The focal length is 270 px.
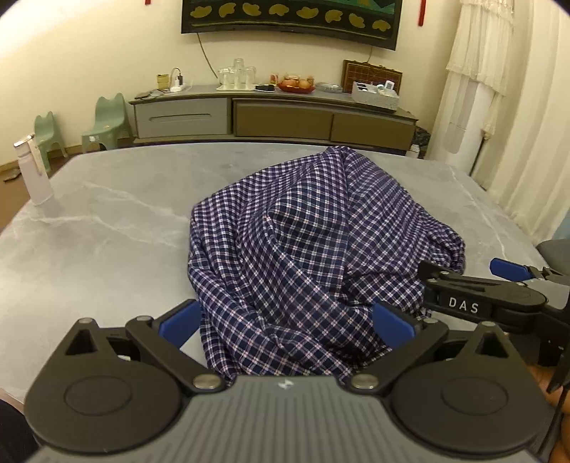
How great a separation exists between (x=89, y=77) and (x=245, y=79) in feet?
3.91

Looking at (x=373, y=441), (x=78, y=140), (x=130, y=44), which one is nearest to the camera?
(x=373, y=441)

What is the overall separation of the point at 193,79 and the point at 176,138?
1.440ft

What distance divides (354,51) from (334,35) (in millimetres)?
204

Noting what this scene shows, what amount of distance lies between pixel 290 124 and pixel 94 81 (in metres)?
1.49

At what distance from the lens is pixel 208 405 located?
0.172ft

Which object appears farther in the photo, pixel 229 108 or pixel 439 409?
pixel 229 108

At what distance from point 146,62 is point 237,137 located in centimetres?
89.5

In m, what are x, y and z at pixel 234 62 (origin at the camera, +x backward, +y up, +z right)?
(-1.441, 1.190, -0.362)

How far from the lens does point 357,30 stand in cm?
133.3

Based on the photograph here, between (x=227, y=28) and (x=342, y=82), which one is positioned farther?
(x=342, y=82)

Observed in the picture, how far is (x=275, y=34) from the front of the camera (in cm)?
135.8

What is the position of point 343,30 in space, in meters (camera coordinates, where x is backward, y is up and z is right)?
(-1.334, 1.420, 0.364)

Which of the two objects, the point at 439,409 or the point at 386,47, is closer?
the point at 439,409

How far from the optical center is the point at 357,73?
159.4cm

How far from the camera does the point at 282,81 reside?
156.2 centimetres

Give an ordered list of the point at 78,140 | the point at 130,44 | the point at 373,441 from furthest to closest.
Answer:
the point at 78,140 → the point at 130,44 → the point at 373,441

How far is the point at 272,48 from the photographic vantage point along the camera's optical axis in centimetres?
141.9

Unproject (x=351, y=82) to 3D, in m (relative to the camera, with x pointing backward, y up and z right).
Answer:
(-1.643, 1.156, 0.449)

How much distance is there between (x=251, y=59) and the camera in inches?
57.19

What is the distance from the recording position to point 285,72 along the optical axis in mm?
1548

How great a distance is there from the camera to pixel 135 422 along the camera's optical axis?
41mm

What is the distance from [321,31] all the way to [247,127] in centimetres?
84.8
